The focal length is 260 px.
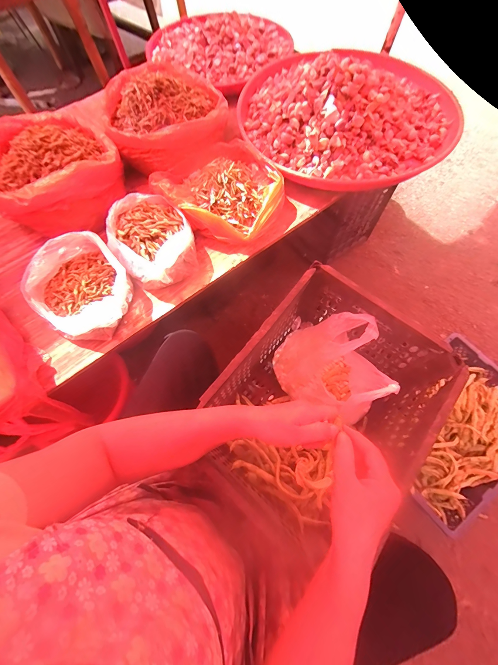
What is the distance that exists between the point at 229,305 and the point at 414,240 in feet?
2.979

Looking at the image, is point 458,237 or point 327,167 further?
point 458,237

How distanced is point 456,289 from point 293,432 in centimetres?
114.9

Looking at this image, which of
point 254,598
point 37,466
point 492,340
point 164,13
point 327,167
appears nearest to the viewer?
point 37,466

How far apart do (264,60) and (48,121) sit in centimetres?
70.5

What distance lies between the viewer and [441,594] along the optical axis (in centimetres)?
38.4

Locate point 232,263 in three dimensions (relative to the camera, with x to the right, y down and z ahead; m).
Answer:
(-0.039, -0.164, 0.626)

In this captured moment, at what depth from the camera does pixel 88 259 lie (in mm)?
599

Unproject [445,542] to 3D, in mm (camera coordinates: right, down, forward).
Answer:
(579, 618, 770)

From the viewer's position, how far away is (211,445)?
1.178 ft

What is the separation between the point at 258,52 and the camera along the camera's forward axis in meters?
0.897

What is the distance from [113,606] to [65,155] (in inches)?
33.44

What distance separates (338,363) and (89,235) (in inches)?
24.89

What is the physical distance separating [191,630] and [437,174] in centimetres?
187.0

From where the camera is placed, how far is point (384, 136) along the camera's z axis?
0.691m

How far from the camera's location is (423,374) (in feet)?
1.649

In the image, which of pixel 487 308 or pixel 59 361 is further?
pixel 487 308

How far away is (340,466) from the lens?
30.7cm

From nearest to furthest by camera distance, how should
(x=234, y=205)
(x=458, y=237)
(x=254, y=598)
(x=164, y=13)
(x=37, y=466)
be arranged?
(x=37, y=466)
(x=254, y=598)
(x=234, y=205)
(x=458, y=237)
(x=164, y=13)

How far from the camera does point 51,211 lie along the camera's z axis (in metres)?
0.605

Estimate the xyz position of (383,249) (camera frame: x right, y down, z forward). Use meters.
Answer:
(0.617, -0.380, 1.197)

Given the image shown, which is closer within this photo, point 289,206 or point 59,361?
point 59,361

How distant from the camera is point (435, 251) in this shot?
3.854ft
